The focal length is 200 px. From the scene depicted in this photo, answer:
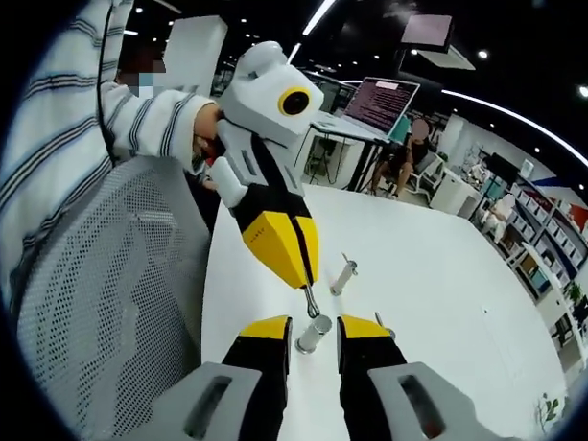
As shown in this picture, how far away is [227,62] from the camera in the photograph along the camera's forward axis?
3942 millimetres

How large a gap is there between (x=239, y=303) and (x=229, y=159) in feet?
0.611

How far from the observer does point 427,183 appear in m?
2.986

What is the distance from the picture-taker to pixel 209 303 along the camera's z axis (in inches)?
8.82

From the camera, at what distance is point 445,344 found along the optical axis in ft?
0.729

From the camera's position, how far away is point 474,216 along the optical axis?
267.6cm

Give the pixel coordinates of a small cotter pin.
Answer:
[312,302]

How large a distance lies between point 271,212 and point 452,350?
1.214 ft

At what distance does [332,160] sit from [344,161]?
0.273 m

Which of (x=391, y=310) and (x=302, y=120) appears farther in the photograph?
(x=391, y=310)

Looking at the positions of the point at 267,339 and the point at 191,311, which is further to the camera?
the point at 191,311

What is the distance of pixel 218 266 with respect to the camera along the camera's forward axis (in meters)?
0.274

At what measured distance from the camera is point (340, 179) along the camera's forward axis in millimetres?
2227

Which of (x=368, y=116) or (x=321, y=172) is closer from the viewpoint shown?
(x=368, y=116)

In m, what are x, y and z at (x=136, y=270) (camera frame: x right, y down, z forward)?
(-0.166, 0.051, 0.162)

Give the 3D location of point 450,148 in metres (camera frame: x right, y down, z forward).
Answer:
(4.247, -2.055, 4.117)

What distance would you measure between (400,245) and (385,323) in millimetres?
232

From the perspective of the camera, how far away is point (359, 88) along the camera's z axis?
2.437 feet
